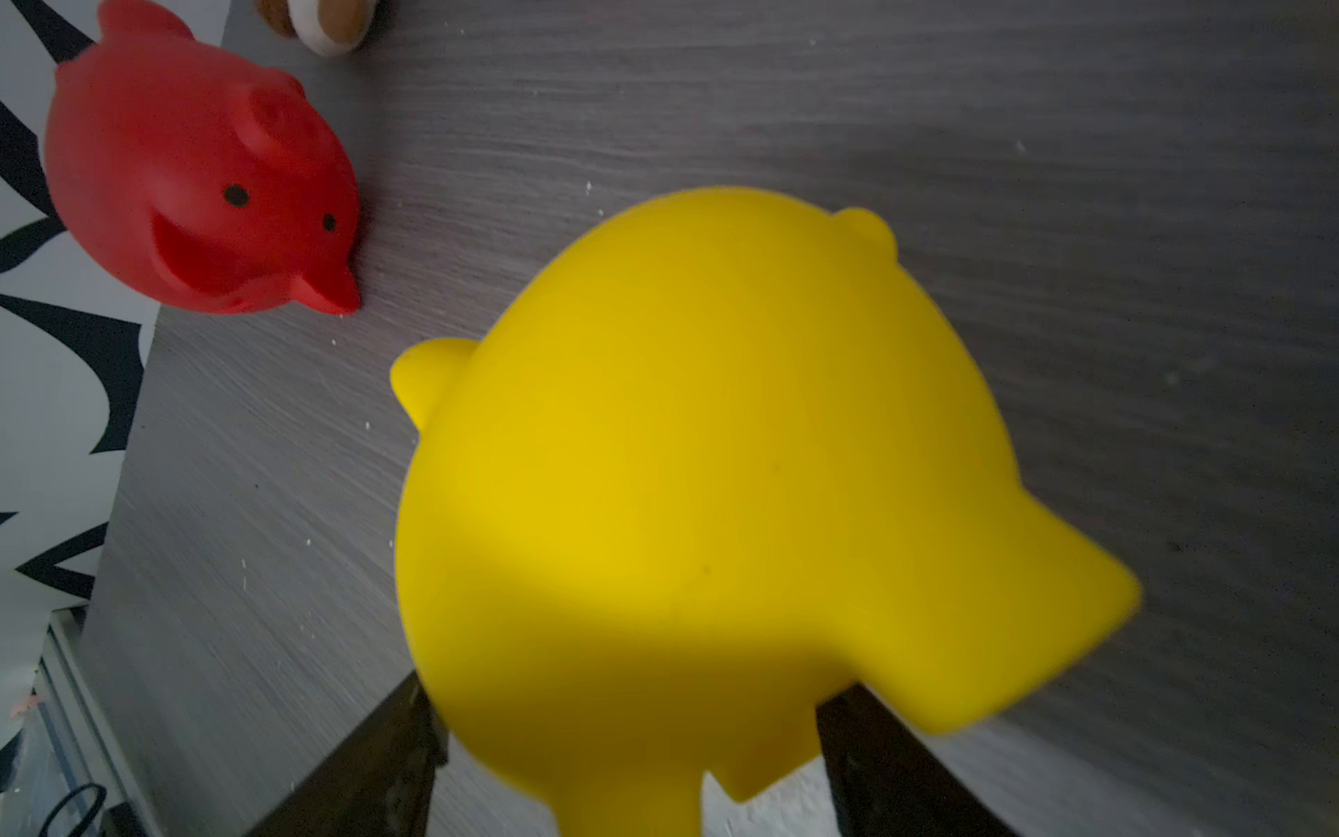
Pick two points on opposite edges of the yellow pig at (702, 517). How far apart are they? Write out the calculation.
True span ≈ 7.4 cm
Edges: (542, 273), (823, 702)
Span in pixels = √((823 − 542)² + (702 − 273)²) = 513 px
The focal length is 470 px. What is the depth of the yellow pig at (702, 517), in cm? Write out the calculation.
Depth = focal length × true span / span in pixels = 470 × 7.4 / 513 = 6.8 cm
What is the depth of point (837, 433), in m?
0.06
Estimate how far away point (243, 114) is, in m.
0.19
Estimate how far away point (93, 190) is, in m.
0.18
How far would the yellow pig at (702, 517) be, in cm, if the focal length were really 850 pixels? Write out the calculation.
Depth = focal length × true span / span in pixels = 850 × 7.4 / 513 = 12.3 cm
